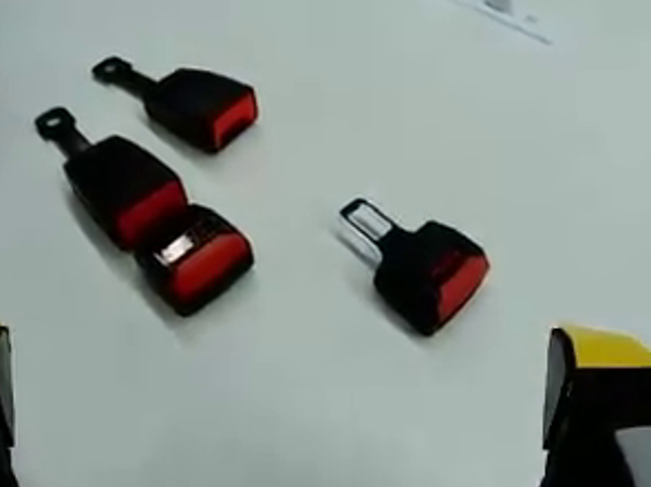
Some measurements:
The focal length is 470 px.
Q: Looking at this photo, what's the depth of point [80, 82]?
A: 36.0cm.
Q: What's the camera depth reading for point [190, 430]?
A: 20.8cm.
Q: At what distance from the camera does point [427, 161] appear?
A: 34.0cm.
Q: How far from the camera would you say point [555, 188] is?
A: 33.8cm.
Q: Estimate the camera's range to point [440, 402].
A: 23.2cm.
Q: Check whether the distance from the camera to point [261, 463] exceeds 10cm. (yes/no)
A: Yes.
Q: Distance of point [464, 406] from the lens?
A: 23.1cm.
